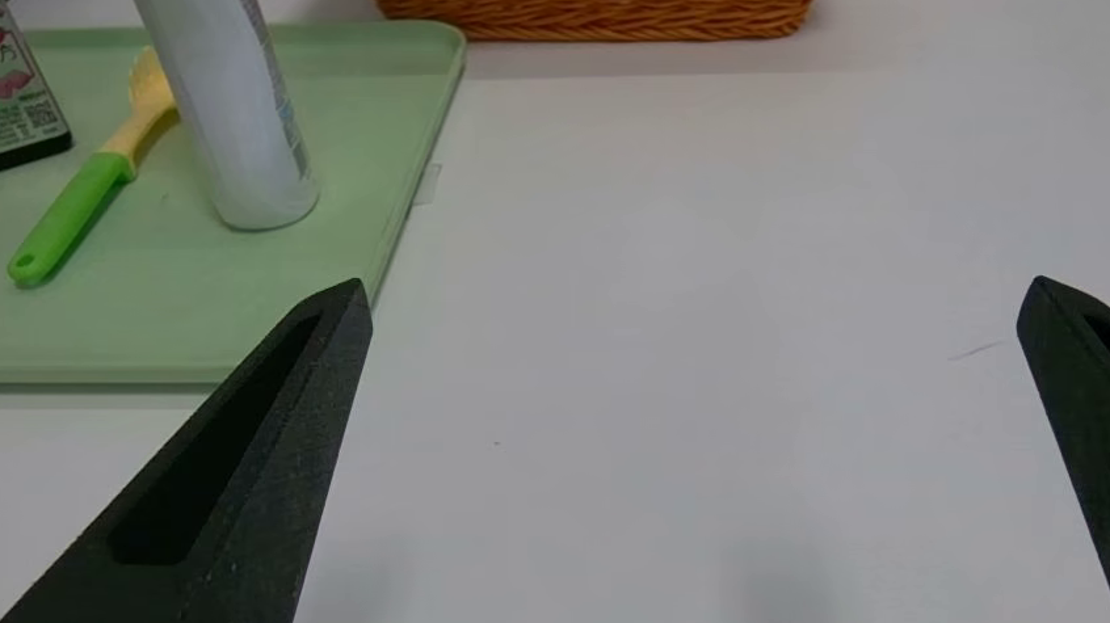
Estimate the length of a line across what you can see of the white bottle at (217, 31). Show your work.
Physical span ≈ 3.5 cm
Opposite edges: (159, 53), (260, 15)
Span in the image = √((260 - 159)² + (53 - 15)²) = 108 px
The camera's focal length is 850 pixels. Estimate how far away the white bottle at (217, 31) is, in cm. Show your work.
Distance from the camera = focal length × physical span / span in the image = 850 × 3.5 / 108 = 27.5 cm
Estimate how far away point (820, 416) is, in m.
0.250
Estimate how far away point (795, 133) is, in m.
0.377
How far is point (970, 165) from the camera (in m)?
0.351
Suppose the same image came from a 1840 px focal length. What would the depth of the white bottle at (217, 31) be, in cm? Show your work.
Distance from the camera = focal length × physical span / span in the image = 1840 × 3.5 / 108 = 59.6 cm
